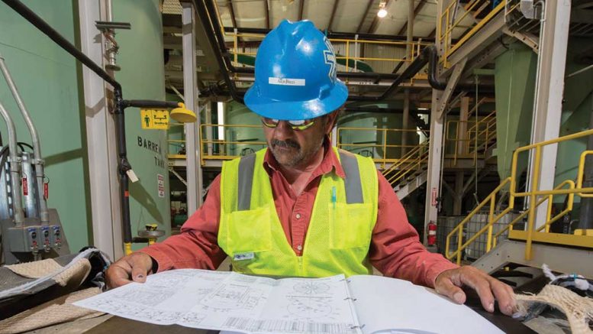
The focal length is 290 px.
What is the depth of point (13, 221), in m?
0.792
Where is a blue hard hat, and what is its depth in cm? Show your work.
Position in the image: (295, 74)
Edge pixels: (289, 120), (302, 21)
Size in the image = √((302 - 289)² + (120 - 21)²) = 100 px
True size ≈ 24.9 cm
Depth = focal length · true size / size in the image = 290 · 24.9 / 100 = 72.2 cm
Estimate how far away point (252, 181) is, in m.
0.796
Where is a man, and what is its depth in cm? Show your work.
Position in the image: (305, 192)
Edge pixels: (241, 158), (510, 311)
Size in the image = √((510 - 241)² + (311 - 158)²) = 309 px
True size ≈ 79.5 cm
Depth = focal length · true size / size in the image = 290 · 79.5 / 309 = 74.6 cm
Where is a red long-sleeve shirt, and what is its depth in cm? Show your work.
Position in the image: (296, 218)
Edge pixels: (143, 248), (454, 264)
Size in the image = √((454 - 143)² + (264 - 248)²) = 311 px
True size ≈ 82.0 cm
Depth = focal length · true size / size in the image = 290 · 82.0 / 311 = 76.5 cm
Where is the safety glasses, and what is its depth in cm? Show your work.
Position in the image: (291, 123)
Edge pixels: (262, 122), (314, 123)
Size in the image = √((314 - 262)² + (123 - 122)²) = 52 px
True size ≈ 13.1 cm
Depth = focal length · true size / size in the image = 290 · 13.1 / 52 = 73.1 cm
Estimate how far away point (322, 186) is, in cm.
77.3
